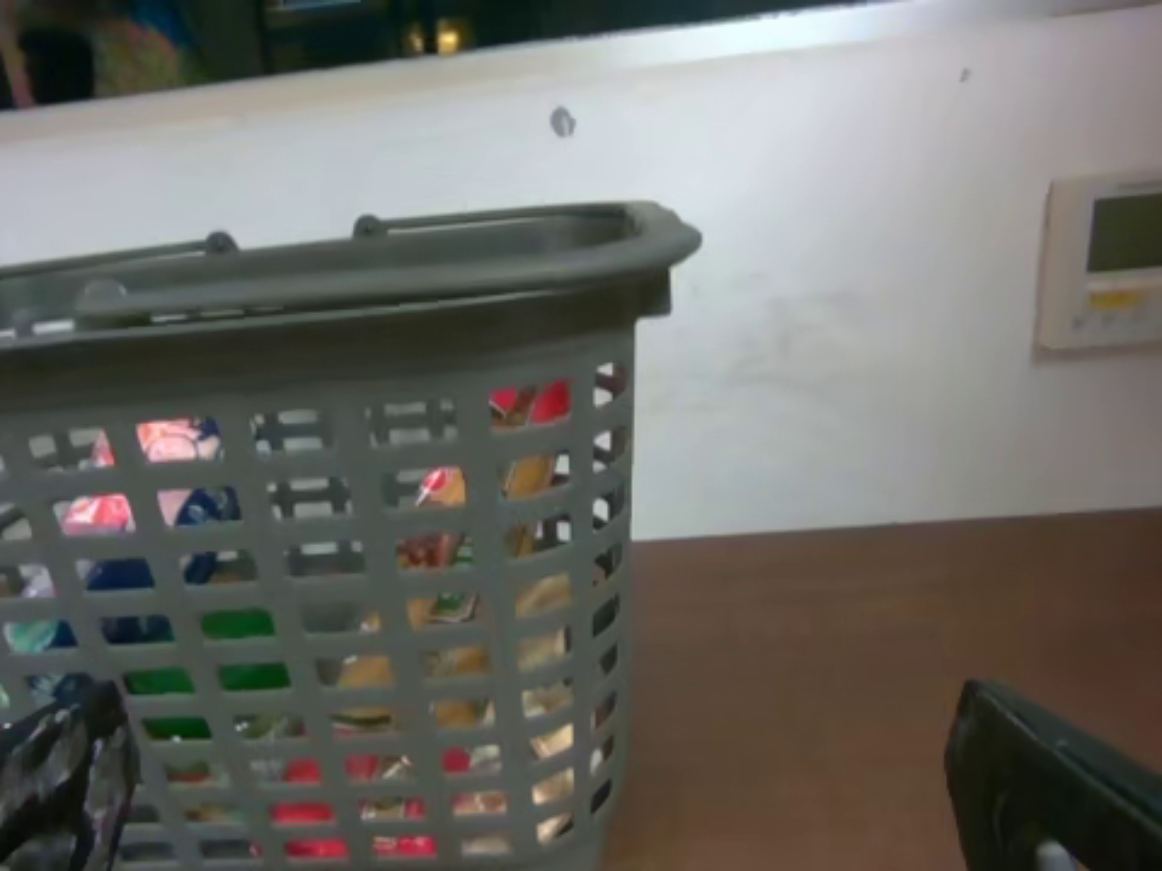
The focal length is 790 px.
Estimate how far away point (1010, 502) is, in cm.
63.3
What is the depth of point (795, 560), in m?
0.603
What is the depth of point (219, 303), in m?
0.216
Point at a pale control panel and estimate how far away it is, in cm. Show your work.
Position in the image: (1148, 243)
Edges: (1134, 174), (1152, 340)
Size in pixels = √((1152 - 1134)² + (340 - 174)²) = 167 px
Actual size ≈ 12.3 cm
Distance = focal length × actual size / size in pixels = 790 × 12.3 / 167 = 58.2 cm
